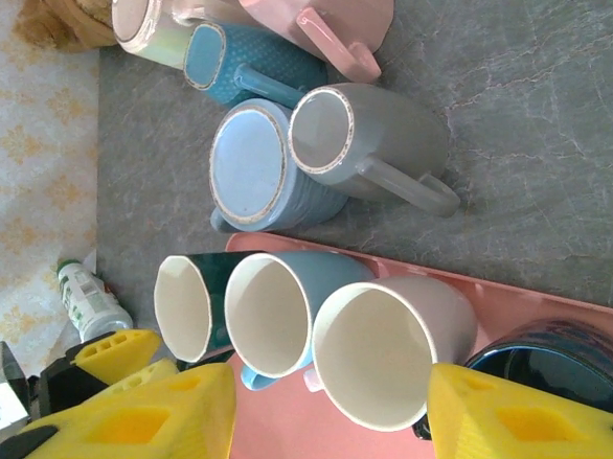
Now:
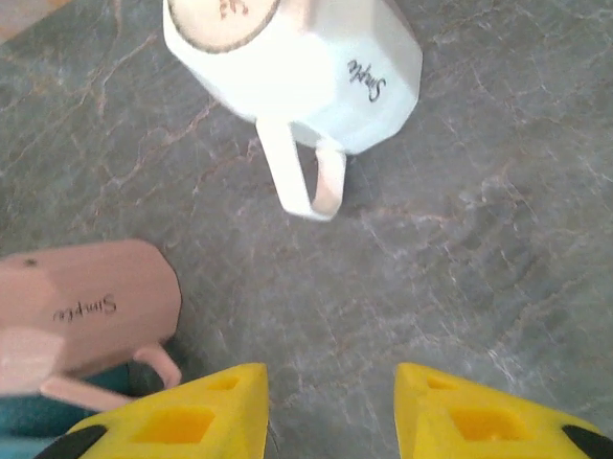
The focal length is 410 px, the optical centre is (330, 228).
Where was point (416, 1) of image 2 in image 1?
out of view
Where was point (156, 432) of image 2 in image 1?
on the gripper
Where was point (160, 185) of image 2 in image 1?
out of view
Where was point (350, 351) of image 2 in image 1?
[549, 48]
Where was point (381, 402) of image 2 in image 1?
[567, 93]
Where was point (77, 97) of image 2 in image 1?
out of view
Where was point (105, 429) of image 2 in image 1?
on the gripper
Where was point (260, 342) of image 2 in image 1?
[459, 48]
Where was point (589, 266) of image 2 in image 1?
out of view
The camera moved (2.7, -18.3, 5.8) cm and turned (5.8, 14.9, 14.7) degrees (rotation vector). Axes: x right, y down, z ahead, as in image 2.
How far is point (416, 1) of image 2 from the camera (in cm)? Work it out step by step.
Same point in image 1: out of view, so can't triangulate
Depth ~ 21.3 cm
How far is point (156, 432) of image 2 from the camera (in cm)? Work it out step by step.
Same point in image 1: it moves with the camera, so can't triangulate
Depth ~ 6.9 cm
